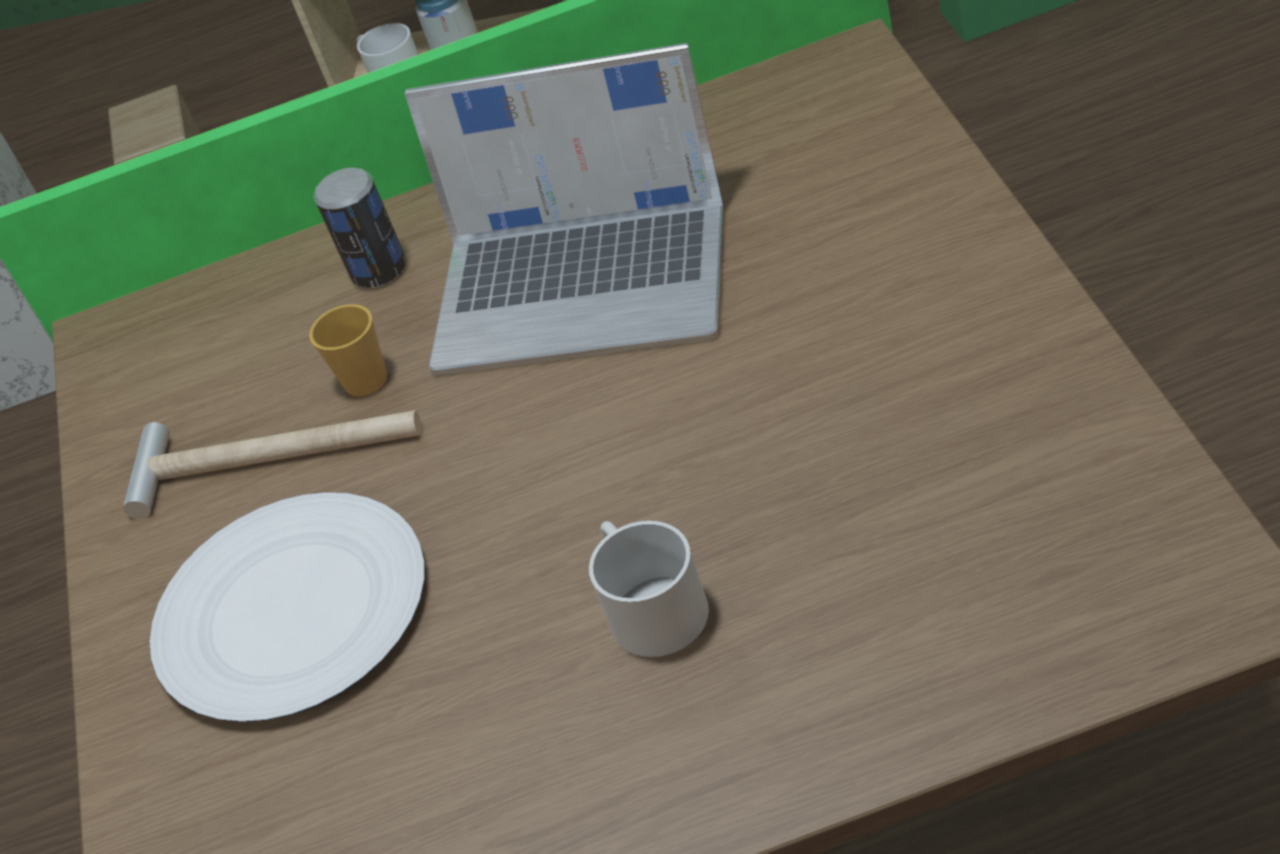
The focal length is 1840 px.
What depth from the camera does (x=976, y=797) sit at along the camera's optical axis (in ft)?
7.963

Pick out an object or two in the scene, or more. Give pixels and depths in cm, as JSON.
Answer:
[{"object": "plate", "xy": [286, 606], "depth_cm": 170.9}, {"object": "hammer", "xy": [250, 452], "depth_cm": 184.5}]

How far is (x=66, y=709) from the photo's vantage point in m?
2.919

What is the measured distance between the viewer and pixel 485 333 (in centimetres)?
190.2

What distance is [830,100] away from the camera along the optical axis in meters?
2.062

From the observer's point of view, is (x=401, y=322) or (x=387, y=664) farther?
(x=401, y=322)

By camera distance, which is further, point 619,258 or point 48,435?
point 48,435

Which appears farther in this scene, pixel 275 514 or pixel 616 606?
pixel 275 514

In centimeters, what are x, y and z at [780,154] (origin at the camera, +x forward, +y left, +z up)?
(201.5, -15.4, 29.8)

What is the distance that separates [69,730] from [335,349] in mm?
1324

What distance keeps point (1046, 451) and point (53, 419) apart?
7.621ft

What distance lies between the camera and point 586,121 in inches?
75.48

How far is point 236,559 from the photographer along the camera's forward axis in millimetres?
1761

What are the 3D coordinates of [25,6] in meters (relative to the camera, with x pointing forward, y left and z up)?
(4.512, 1.506, 1.031)

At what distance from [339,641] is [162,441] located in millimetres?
366

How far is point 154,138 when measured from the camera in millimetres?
3605

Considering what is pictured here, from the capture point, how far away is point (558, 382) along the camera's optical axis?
184.2 cm

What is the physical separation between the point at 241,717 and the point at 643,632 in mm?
367
